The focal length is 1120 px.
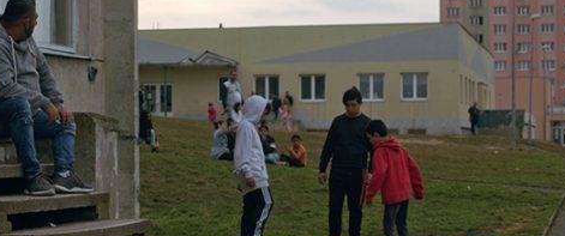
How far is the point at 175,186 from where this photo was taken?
19.2 m

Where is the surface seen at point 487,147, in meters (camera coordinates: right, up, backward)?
(8.04, -1.18, -44.67)

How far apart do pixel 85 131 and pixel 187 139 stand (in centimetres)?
2184

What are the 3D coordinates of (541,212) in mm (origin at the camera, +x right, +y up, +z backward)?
(4165, -1527, -18361)

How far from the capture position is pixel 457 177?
2705 centimetres

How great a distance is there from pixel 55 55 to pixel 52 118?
299cm

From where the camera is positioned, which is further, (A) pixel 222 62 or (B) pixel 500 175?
(A) pixel 222 62

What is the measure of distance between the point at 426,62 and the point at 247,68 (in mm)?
9442

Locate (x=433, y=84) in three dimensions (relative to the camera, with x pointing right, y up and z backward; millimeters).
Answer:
(7904, 1758, -59488)

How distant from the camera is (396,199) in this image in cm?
1188

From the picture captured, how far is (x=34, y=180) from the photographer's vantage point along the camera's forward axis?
8.98 m

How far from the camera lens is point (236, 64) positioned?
5870cm

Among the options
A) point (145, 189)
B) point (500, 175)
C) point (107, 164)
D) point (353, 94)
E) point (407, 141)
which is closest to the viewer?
point (107, 164)

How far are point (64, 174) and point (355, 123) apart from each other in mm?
4204

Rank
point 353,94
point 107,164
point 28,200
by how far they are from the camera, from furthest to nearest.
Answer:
point 353,94 → point 107,164 → point 28,200

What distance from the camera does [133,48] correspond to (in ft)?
43.7

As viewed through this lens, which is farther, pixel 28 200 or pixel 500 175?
pixel 500 175

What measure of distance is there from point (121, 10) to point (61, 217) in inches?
176

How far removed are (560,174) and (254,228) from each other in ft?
66.7

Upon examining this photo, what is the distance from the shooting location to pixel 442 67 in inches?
2341

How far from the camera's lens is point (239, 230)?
14286 millimetres

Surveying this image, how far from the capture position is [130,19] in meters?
13.4
